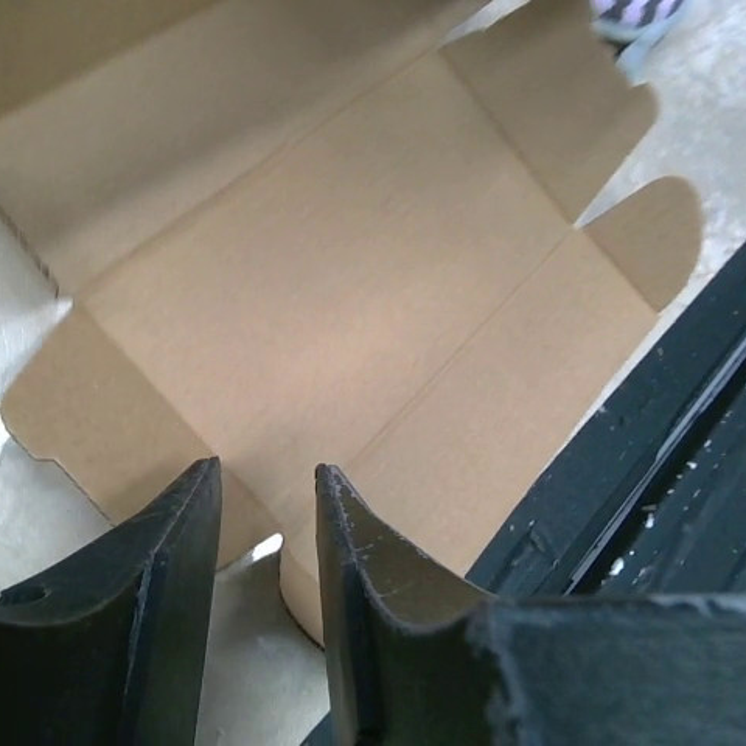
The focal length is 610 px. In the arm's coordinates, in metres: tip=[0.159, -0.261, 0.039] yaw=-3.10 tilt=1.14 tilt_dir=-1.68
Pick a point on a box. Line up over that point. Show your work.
Box: at (302, 210)
Going straight down, the gripper lands at: (243, 486)
Gap right in the image ≈ 0.016 m
Gap up in the image ≈ 0.087 m
Image right, in the arm's axes = (cos(yaw), sin(yaw)) = (cos(-3.10), sin(-3.10)) = (-0.999, -0.042)
Image up, in the arm's axes = (-sin(yaw), cos(yaw)) = (0.042, -0.999)
Move = gap right × image right + gap up × image up = 0.016 × (-0.999, -0.042) + 0.087 × (0.042, -0.999) = (-0.012, -0.088) m
New position = tip + move = (0.159, -0.261) + (-0.012, -0.088) = (0.147, -0.349) m
Length of the move = √((-0.012)² + (-0.088)²) = 0.089 m
Lined up before the move (within 0.02 m)? 0.089 ≥ 0.02, so no
